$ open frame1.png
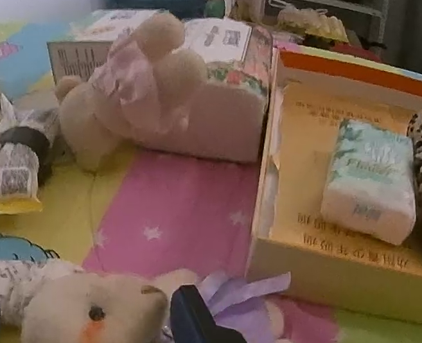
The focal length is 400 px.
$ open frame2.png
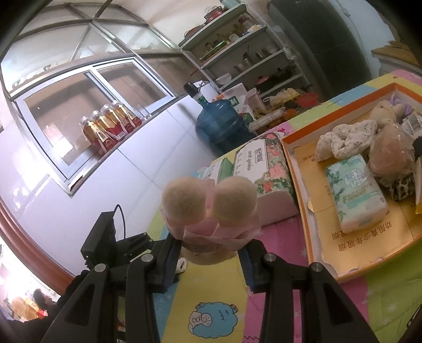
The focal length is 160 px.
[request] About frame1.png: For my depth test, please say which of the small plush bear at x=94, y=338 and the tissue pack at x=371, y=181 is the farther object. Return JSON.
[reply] {"estimate": "tissue pack"}
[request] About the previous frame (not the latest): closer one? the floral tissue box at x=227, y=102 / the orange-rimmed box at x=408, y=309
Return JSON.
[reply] {"estimate": "orange-rimmed box"}
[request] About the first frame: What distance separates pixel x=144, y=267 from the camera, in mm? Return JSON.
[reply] {"estimate_mm": 185}
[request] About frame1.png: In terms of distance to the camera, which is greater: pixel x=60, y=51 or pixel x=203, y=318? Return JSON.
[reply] {"estimate": "pixel x=60, y=51"}
